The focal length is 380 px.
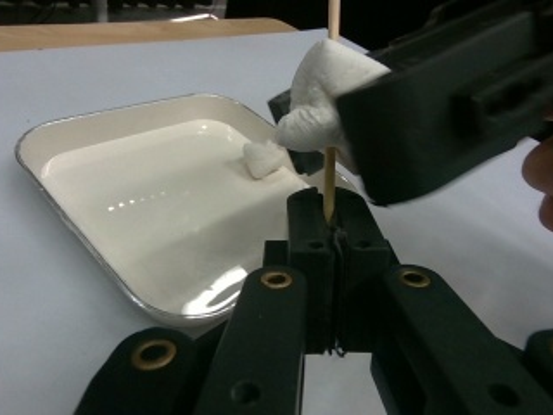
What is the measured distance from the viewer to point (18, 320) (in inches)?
5.79

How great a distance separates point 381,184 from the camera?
9.2 cm

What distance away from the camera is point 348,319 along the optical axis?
0.081 metres

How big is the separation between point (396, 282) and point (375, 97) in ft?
0.136

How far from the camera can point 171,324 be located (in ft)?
0.514

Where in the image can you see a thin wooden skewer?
(330, 185)

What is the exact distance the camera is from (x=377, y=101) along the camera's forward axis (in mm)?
84

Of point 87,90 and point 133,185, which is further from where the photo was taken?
point 87,90

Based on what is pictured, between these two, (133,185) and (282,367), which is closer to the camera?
(282,367)

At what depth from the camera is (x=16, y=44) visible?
1.115 ft

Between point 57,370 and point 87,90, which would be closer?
point 57,370

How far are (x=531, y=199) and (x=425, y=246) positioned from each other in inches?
6.32

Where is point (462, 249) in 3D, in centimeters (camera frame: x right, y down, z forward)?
(12.6, 2.9, 25.0)

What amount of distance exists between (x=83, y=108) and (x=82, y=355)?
0.182m

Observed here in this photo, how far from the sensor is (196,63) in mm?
357

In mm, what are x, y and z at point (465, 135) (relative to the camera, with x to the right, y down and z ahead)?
(45, -17, 88)

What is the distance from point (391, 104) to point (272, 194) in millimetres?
160

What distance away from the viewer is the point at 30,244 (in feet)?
0.567
